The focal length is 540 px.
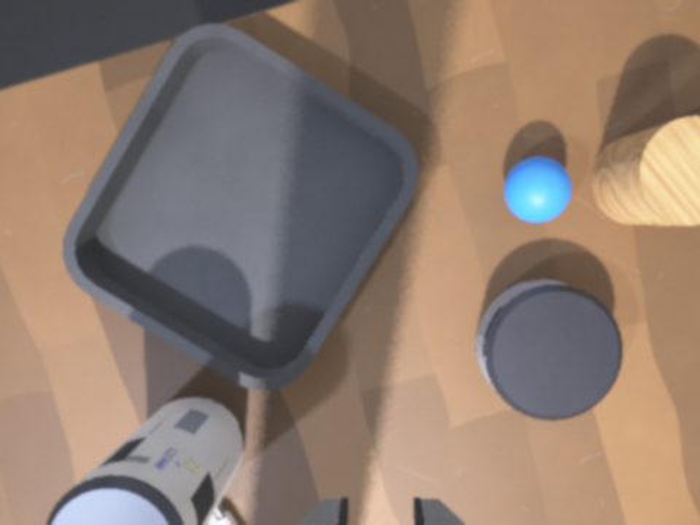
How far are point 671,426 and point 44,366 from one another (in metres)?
0.424

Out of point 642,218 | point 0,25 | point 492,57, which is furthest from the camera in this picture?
point 0,25

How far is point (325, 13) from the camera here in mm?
349

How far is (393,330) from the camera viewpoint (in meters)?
0.362

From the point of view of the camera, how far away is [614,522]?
1.202 ft

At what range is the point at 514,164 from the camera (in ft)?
1.152

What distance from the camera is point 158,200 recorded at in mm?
359

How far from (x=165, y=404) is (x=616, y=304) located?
12.18 inches

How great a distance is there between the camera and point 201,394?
371 millimetres

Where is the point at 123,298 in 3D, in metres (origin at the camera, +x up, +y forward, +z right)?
(-0.022, 0.347, -0.141)

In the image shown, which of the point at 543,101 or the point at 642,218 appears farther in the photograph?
the point at 543,101

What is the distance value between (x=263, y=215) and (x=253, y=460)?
166 millimetres

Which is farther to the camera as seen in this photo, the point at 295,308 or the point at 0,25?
the point at 0,25

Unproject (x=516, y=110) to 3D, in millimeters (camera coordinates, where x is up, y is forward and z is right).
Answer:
(99, 348, 108)

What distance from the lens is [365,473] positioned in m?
0.371

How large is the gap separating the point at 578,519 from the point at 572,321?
0.492 ft

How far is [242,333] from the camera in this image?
14.31 inches
